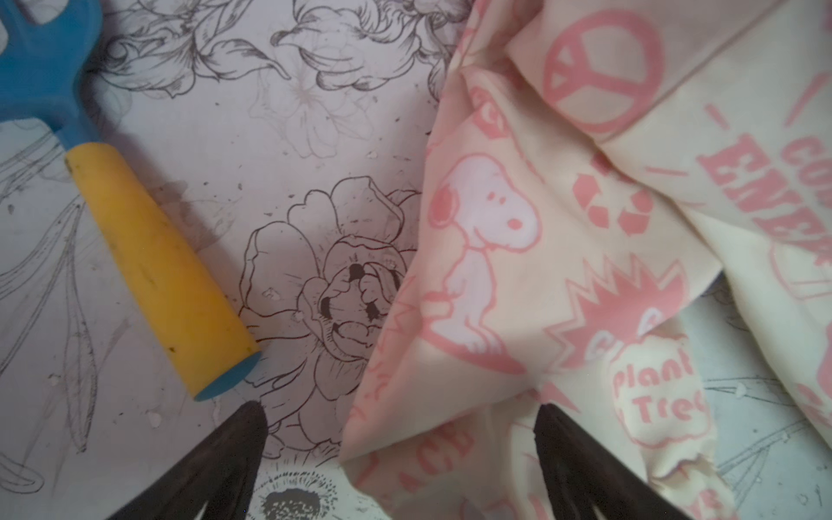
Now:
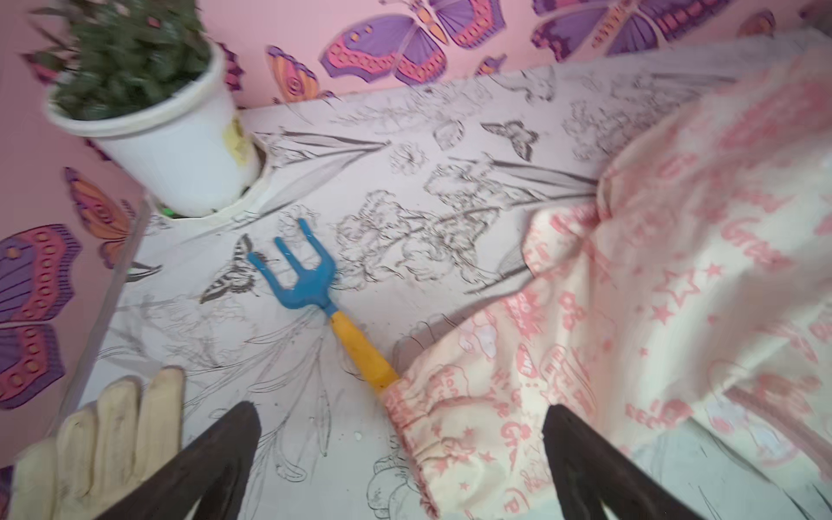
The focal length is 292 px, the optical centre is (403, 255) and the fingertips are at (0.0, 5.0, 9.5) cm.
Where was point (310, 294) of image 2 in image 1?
[41, 93]
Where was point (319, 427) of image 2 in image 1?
[72, 396]
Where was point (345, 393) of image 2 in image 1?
[131, 330]
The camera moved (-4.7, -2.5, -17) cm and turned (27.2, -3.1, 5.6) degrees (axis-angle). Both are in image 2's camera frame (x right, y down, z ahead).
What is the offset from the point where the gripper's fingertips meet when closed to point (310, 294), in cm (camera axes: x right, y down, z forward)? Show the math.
Same point in image 1: (41, 93)
Lens distortion: small
Without the rotation = (41, 93) rotated by (-27.2, 3.1, -5.6) degrees = (105, 278)
Shift in x = 105 − 310 = -205 px
Pixels from centre = 105 − 403 = -298 px
Depth = (focal length × move right − pixels from centre × move ahead) / shift = (292 × (-4.7) − (-298) × (-17)) / (-205) = (-1372.4 − 5066) / (-205) = -6438.4 / (-205) = 31.4 cm
Right of the camera ≈ -10.0 cm
Down from the camera ≈ 4.0 cm
From the fingertips = (right, down, depth) − fingertips = (-10.0, 4.0, 31.4) − (0.0, 5.0, 9.5) = (-10.0, -1.0, 21.9) cm
Would the fingertips close on that exact spot? no
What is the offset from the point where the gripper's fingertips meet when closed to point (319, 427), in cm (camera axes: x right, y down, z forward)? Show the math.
Same point in image 1: (72, 396)
Lens distortion: small
Without the rotation = (72, 396) rotated by (-27.2, 3.1, -5.6) degrees = (-20, 673)
Shift in x = -20 − 319 = -339 px
Pixels from centre = -20 − 403 = -423 px
Depth = (focal length × move right − pixels from centre × move ahead) / shift = (292 × (-4.7) − (-423) × (-17)) / (-339) = (-1372.4 − 7191) / (-339) = -8563.4 / (-339) = 25.3 cm
Right of the camera ≈ -7.3 cm
Down from the camera ≈ 14.0 cm
From the fingertips = (right, down, depth) − fingertips = (-7.3, 14.0, 25.3) − (0.0, 5.0, 9.5) = (-7.3, 9.0, 15.8) cm
Would the fingertips close on that exact spot? no
